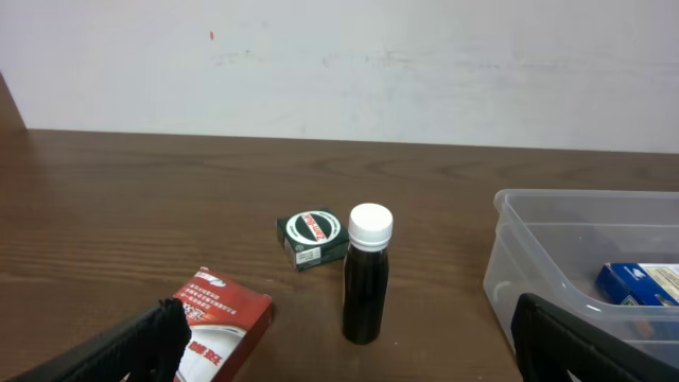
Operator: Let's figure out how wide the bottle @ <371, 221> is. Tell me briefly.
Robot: About 3.1 centimeters.
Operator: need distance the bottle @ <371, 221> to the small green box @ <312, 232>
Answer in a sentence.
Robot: It's about 13.3 centimeters.
